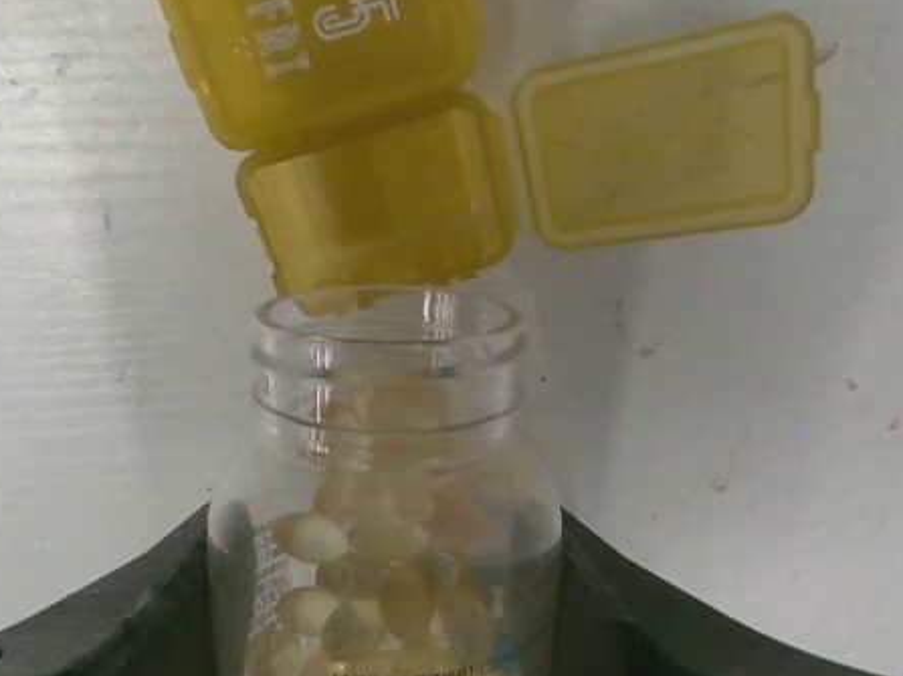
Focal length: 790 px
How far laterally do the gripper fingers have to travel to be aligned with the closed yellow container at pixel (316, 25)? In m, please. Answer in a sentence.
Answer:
I need to move sideways to line up with the closed yellow container at pixel (316, 25), and the move is 0.009 metres left.
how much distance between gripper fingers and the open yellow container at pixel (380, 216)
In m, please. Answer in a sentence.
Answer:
From the end effector fingertips to the open yellow container at pixel (380, 216) it is 0.055 metres.
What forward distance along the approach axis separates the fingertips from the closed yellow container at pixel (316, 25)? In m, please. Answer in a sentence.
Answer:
Projected onto the approach axis, the distance from the fingertips to the closed yellow container at pixel (316, 25) comes to 0.026 metres.
